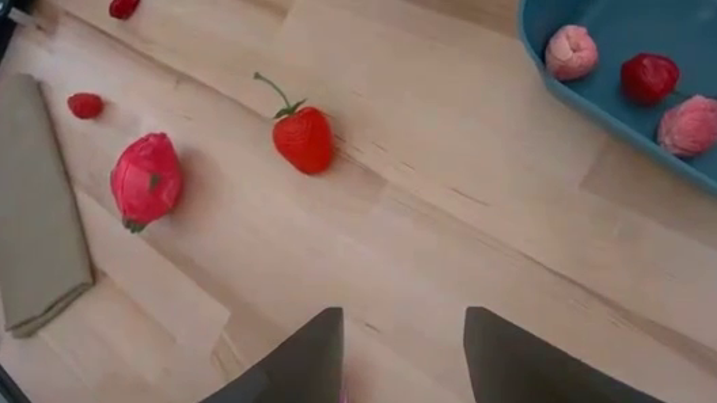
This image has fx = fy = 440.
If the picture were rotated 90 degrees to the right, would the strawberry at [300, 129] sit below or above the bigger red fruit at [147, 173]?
below
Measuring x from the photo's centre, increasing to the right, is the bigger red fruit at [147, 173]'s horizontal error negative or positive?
negative
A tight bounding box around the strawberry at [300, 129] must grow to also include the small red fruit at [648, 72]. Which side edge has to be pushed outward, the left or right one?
right
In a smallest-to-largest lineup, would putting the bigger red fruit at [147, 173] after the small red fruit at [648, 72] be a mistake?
no
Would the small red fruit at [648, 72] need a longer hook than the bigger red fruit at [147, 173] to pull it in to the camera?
no
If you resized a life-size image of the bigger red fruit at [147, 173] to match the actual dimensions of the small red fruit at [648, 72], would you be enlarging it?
no
